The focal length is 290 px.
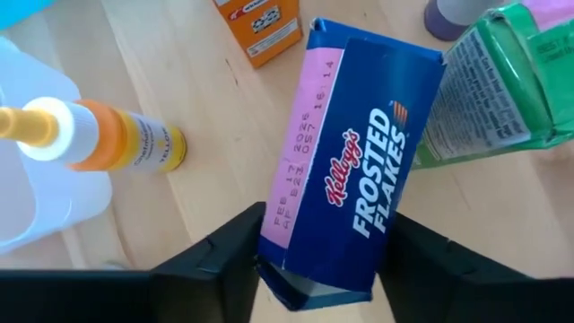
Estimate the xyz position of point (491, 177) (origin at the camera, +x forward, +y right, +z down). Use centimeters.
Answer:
(19.1, 13.4, 0.9)

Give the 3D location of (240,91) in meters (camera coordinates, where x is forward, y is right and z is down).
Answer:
(0.210, -0.035, -0.052)

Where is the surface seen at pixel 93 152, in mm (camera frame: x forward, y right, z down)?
(131, -89, -5)

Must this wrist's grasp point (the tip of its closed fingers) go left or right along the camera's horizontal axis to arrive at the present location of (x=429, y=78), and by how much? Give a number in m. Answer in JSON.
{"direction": "right", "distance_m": 0.027}

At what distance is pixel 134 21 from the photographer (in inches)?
8.66

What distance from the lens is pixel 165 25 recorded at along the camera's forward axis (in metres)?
0.217

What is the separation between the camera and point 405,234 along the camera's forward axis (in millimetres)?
79

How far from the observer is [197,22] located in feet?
0.705

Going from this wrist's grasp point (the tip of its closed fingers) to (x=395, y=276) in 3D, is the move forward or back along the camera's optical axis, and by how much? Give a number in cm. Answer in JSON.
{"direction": "back", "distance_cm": 2.7}

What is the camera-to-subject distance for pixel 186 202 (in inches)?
8.32

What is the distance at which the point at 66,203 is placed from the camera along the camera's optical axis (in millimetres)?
167

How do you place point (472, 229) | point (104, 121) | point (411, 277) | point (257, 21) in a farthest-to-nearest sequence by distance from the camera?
point (472, 229), point (257, 21), point (104, 121), point (411, 277)

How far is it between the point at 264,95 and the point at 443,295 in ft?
0.570

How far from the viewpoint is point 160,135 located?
17.7 centimetres

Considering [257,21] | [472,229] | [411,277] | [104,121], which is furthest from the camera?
[472,229]

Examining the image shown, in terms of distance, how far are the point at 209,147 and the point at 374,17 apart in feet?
0.489

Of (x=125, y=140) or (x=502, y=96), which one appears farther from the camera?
(x=125, y=140)

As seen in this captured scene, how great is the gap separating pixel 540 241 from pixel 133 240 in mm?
281

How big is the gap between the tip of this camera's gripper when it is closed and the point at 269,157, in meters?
0.103

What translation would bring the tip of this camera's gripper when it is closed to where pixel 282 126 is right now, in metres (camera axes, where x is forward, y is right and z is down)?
(0.097, -0.015, -0.046)

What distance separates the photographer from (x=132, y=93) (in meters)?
0.218

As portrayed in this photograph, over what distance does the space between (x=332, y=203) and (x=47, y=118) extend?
119 mm

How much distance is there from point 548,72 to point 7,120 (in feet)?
0.559

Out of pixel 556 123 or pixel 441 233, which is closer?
pixel 556 123

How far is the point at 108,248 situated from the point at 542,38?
26.5 centimetres

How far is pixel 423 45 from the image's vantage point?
19.8cm

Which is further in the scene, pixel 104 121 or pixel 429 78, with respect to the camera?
pixel 104 121
